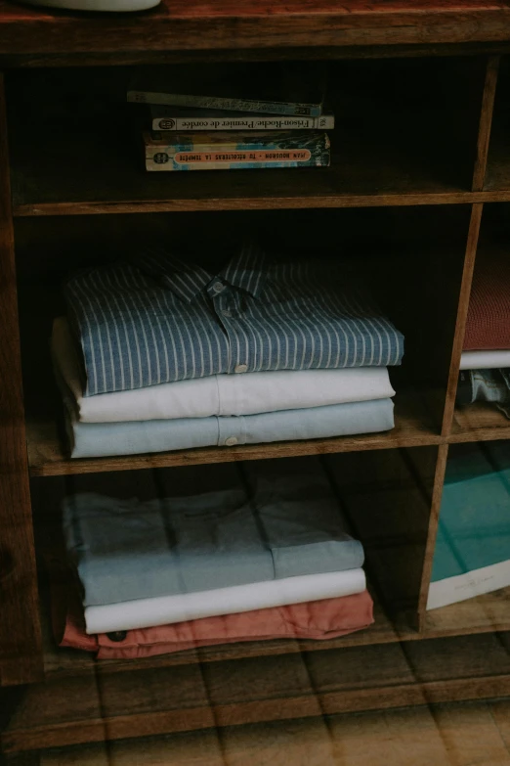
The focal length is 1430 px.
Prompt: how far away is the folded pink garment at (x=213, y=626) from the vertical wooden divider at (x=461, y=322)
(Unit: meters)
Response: Approx. 0.38 m

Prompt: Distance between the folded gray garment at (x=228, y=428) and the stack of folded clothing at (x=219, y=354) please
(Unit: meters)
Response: Approx. 0.07 m

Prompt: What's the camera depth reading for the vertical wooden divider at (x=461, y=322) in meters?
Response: Approx. 1.24 m

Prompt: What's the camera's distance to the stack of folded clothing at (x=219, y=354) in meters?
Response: Approx. 1.23 m

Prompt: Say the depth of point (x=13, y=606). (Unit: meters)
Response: Approx. 1.30 m

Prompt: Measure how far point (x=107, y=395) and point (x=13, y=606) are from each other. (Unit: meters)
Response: Approx. 0.22 m

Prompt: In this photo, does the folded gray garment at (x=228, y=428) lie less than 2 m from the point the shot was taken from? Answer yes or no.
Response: Yes

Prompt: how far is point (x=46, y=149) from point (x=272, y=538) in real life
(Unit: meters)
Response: Approx. 0.43 m

